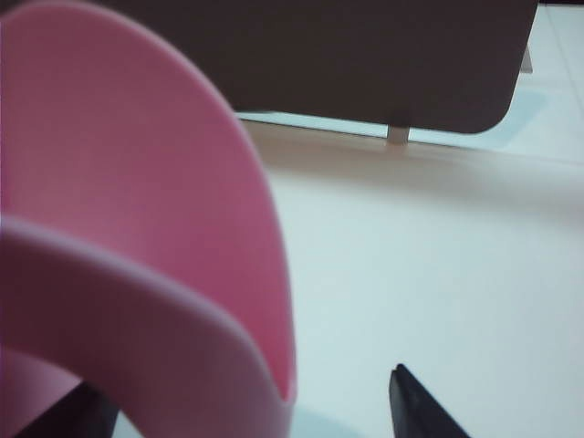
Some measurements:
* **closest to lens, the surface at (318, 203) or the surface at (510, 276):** surface at (510, 276)
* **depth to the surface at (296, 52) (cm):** 43.8
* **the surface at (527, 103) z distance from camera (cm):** 54.2
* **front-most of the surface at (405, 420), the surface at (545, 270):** surface at (405, 420)
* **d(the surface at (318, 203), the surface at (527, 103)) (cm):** 34.8
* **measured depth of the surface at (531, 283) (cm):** 30.0
